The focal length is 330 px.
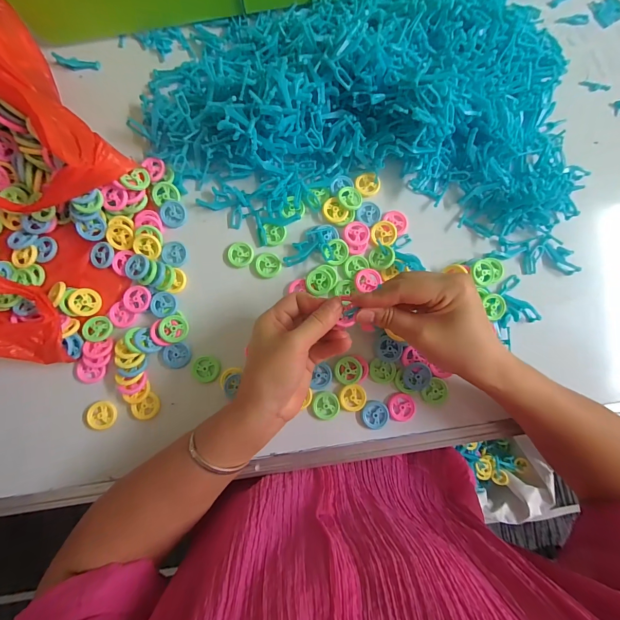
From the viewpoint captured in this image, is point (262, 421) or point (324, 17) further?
point (324, 17)

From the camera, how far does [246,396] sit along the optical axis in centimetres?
26.9

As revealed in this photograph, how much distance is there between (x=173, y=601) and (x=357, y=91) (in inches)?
19.20

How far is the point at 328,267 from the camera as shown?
37.0cm

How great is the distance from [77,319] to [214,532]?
26.0cm

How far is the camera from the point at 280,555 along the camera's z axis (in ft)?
0.877

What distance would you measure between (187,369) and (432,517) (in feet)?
0.980

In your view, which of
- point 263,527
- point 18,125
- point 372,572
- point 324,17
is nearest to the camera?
point 372,572

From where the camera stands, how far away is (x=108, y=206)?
1.155 feet

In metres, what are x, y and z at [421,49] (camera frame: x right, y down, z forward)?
(0.122, -0.286, 0.358)

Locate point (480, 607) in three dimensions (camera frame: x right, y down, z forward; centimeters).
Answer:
(11.8, 20.5, 22.6)

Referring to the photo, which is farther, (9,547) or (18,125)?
(9,547)

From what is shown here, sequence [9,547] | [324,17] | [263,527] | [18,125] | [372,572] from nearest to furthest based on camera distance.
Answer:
[372,572] → [263,527] → [18,125] → [324,17] → [9,547]

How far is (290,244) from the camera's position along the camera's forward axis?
0.377 meters

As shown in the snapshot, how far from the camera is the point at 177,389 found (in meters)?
0.355

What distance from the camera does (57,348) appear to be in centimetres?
33.2

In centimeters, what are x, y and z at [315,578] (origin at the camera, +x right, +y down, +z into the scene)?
(0.4, 20.2, 24.6)

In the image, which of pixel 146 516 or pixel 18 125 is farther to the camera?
pixel 18 125

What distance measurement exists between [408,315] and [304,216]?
179mm

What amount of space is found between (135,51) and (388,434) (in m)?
0.541

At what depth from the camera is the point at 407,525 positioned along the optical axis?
29.3 cm

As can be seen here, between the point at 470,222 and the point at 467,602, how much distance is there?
347mm

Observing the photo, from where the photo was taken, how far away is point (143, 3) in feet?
1.445
